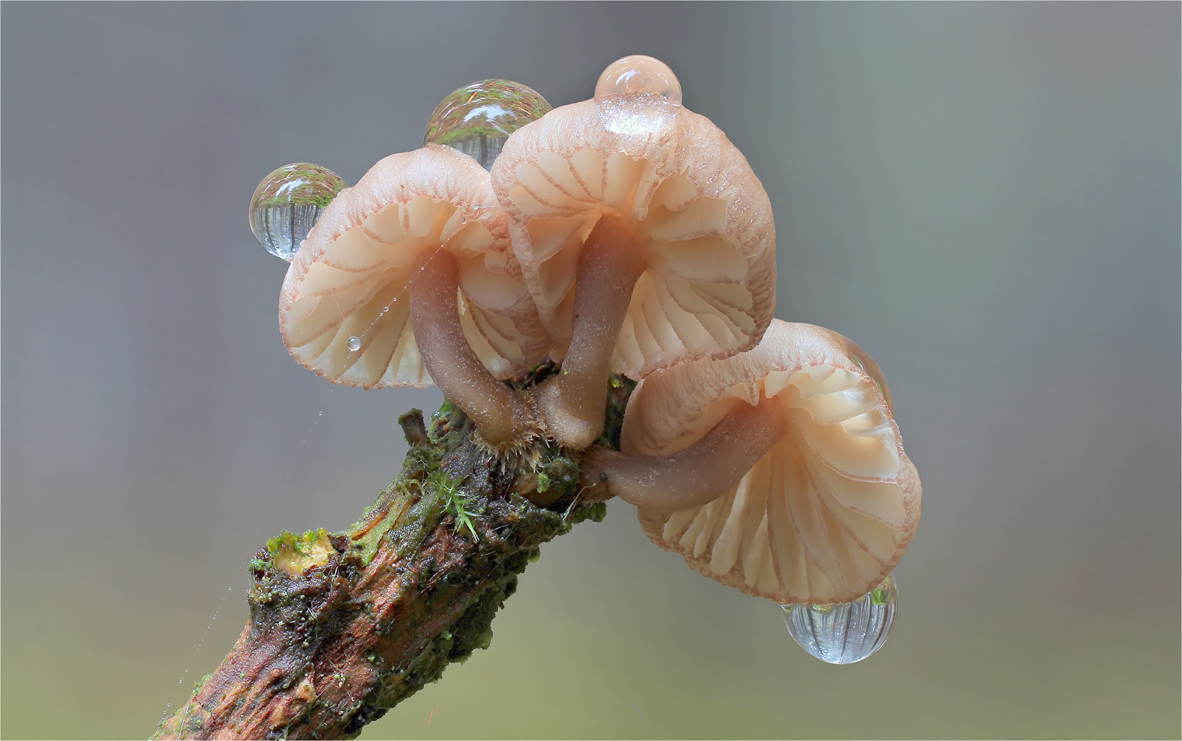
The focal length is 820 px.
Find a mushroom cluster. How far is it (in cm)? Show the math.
Position in the image: (622, 302)
Edge pixels: (376, 166), (910, 530)
Span in the image = √((910 - 376)² + (530 - 166)²) = 646 px
Physical span ≈ 1.8 cm
Distance = focal length · physical span / span in the image = 820 · 1.8 / 646 = 2.3 cm
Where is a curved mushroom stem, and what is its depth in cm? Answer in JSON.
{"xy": [593, 332], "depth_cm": 2.2}
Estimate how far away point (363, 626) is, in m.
0.022
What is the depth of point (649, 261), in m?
0.022
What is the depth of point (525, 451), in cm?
2.2
